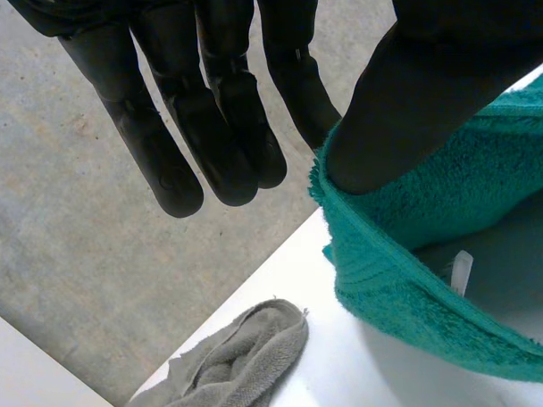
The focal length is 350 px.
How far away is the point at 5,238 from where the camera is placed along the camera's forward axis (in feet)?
1.933

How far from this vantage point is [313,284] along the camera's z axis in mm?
447

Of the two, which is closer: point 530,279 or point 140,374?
point 530,279

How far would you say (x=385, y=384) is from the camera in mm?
248

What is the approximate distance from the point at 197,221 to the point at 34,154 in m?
0.296

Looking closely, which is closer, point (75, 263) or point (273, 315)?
point (273, 315)

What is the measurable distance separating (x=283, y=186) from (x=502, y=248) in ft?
1.509

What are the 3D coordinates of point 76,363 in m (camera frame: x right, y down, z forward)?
(-0.351, 0.289, 0.623)

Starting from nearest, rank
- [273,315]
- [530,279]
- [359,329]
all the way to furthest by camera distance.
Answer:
[530,279], [359,329], [273,315]

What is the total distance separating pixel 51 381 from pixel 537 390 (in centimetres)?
65.4

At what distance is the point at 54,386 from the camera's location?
0.560 metres

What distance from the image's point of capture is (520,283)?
0.233m

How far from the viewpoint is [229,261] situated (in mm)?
675

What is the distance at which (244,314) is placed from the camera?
438 millimetres

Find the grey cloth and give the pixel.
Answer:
(237,364)

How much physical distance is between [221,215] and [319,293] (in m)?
0.304

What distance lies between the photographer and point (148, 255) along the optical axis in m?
0.642

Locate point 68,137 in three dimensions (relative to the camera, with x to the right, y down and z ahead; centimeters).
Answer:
(-35.0, -11.3, 60.2)
